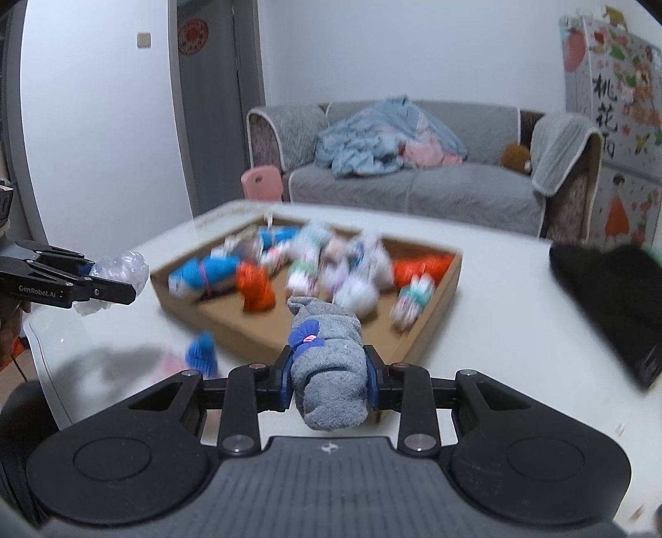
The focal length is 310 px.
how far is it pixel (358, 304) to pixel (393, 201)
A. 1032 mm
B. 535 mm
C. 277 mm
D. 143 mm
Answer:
A
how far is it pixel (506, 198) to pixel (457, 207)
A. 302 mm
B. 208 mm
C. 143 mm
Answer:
B
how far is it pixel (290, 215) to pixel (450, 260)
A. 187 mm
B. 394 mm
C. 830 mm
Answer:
B
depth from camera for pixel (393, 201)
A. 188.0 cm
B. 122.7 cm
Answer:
B
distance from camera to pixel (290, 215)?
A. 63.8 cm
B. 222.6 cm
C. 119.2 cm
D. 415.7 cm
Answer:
A
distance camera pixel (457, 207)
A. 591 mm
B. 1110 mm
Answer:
B
